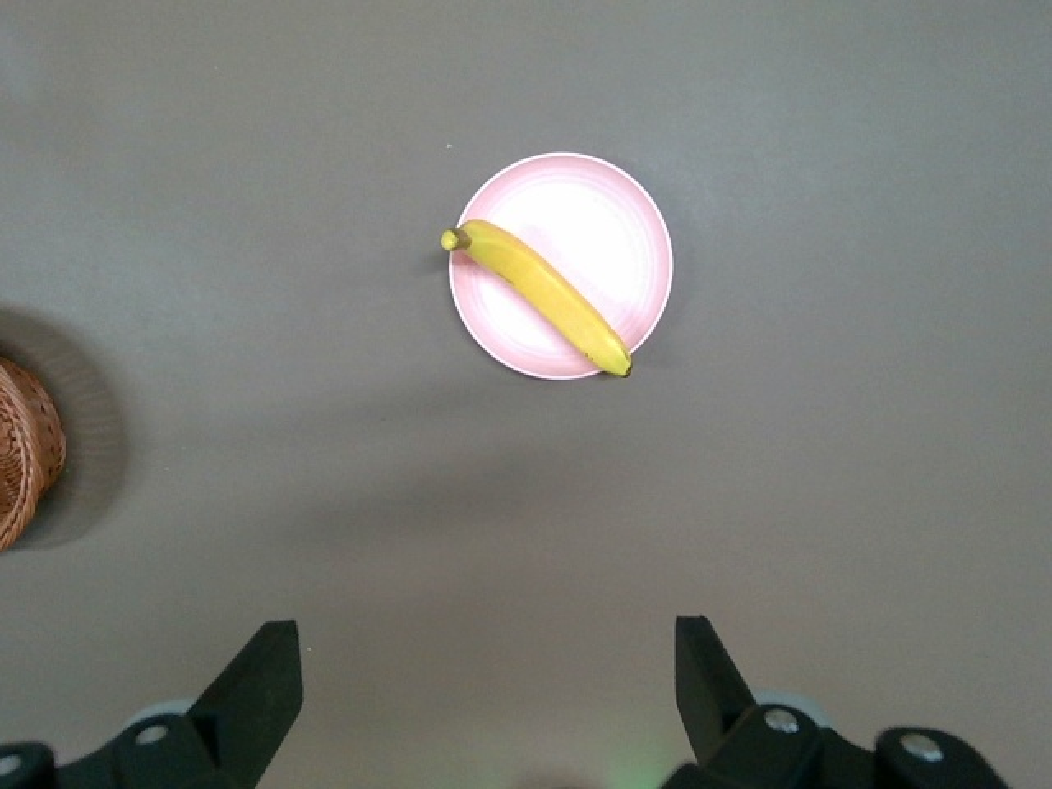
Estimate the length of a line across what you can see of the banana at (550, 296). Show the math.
True size: about 18.3 cm
Edge pixels: (460, 227), (630, 357)
Apparent size = sqrt((630 - 460)^2 + (357 - 227)^2) = 214 px
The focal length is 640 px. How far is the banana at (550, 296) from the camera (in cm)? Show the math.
Depth = focal length * true size / apparent size = 640 * 18.3 / 214 = 54.7 cm
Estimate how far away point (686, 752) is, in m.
0.671
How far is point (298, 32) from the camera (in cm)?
55.9
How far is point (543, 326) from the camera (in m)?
0.588
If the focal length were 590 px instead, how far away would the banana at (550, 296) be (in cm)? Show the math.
Depth = focal length * true size / apparent size = 590 * 18.3 / 214 = 50.5 cm
